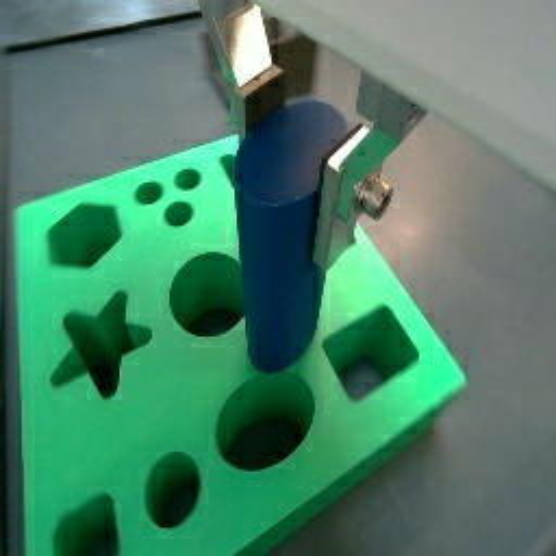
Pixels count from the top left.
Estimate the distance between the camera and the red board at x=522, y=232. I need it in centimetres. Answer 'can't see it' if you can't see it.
can't see it
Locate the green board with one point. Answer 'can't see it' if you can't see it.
x=413, y=405
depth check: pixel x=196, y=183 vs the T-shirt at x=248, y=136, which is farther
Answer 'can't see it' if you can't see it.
can't see it
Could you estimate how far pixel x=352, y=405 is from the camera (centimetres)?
Approximately 19.3 cm.
